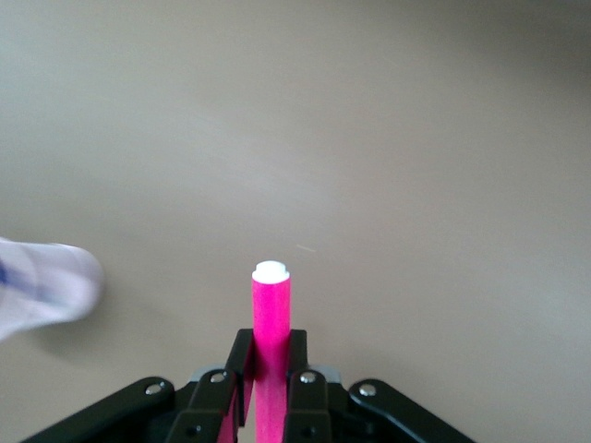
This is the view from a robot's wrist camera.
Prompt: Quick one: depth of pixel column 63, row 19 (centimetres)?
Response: 43.2 cm

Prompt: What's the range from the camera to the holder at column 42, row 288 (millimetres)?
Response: 302 mm

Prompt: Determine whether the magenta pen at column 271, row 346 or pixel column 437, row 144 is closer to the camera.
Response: The magenta pen at column 271, row 346

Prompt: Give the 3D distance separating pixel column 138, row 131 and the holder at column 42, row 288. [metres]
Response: 0.194 m

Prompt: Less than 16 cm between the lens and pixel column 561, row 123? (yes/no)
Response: No

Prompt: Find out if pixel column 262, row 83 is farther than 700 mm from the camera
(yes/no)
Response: No

